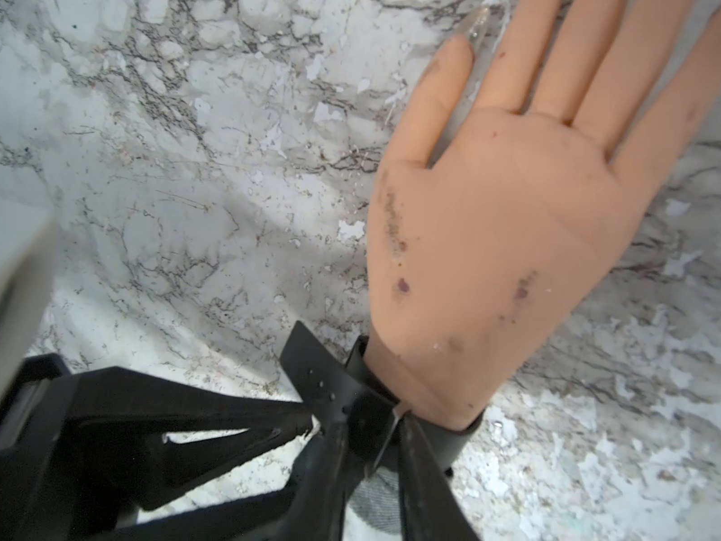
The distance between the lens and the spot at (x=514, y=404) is 135 millimetres.
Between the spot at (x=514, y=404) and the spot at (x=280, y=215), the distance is 150 millimetres.
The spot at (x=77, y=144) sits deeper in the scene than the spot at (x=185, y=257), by 38 millimetres.
